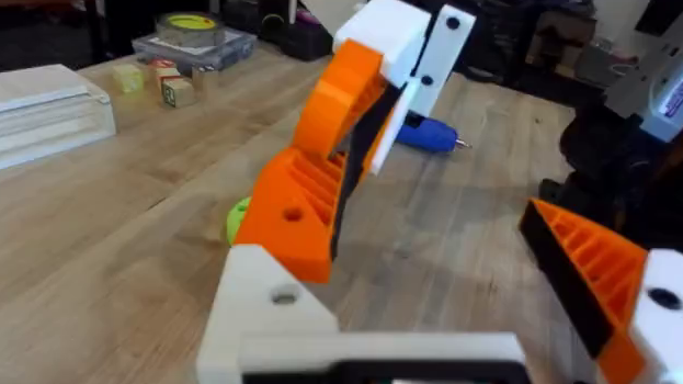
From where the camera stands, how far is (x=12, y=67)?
2.427 m

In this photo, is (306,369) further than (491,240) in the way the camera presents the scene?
No

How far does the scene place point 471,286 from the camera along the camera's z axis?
39.0 cm

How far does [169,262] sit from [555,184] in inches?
19.61

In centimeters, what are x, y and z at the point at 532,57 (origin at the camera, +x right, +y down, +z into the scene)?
(84.8, -59.7, 178.6)

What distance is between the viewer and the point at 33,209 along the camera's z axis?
36.9 centimetres

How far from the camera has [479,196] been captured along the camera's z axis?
52.2 cm

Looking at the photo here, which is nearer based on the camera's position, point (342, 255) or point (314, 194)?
point (314, 194)

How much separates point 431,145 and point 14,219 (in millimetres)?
485

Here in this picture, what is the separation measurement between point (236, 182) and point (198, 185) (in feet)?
0.133

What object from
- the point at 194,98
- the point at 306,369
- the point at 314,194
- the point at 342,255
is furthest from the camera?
the point at 194,98

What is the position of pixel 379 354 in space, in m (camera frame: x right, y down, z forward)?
(0.008, 0.035, 0.086)

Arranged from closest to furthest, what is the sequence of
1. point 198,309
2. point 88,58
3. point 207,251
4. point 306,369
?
point 306,369, point 198,309, point 207,251, point 88,58

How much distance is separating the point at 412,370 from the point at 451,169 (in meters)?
0.509

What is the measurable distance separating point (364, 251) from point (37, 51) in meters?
3.217

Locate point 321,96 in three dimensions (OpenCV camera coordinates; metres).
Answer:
(-0.009, -0.041, 0.172)

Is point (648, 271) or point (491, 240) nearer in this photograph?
point (648, 271)

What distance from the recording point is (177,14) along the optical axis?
0.717 meters

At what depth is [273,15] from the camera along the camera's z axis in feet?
1.108

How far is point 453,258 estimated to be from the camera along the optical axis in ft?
1.368

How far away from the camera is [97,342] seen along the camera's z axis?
0.917ft

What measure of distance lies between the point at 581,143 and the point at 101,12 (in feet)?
9.368

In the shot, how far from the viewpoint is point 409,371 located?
0.082 m
